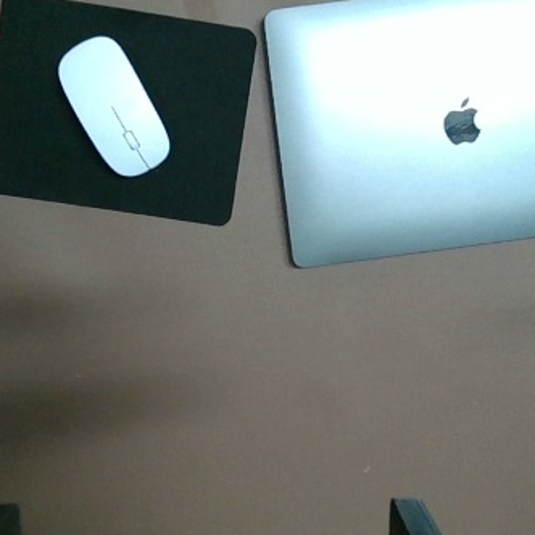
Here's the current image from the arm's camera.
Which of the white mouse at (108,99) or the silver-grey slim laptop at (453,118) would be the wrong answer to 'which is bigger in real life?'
The white mouse
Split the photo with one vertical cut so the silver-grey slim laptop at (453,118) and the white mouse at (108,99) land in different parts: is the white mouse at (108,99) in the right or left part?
Left
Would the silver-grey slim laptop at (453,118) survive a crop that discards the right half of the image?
No
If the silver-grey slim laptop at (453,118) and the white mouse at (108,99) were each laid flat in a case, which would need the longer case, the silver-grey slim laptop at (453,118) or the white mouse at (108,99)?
The silver-grey slim laptop
